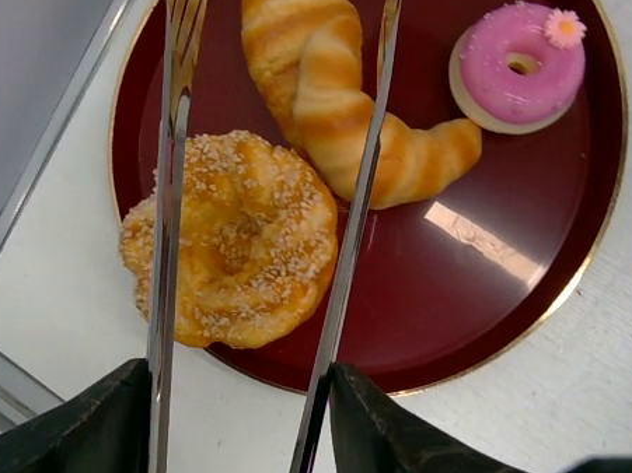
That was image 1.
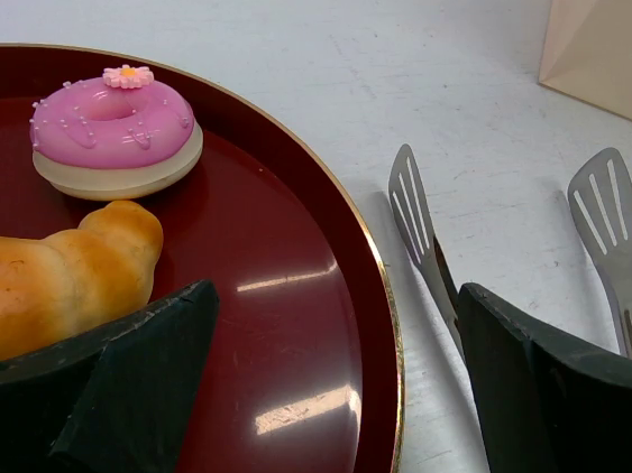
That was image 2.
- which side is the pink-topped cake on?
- Left.
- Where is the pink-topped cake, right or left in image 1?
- Right.
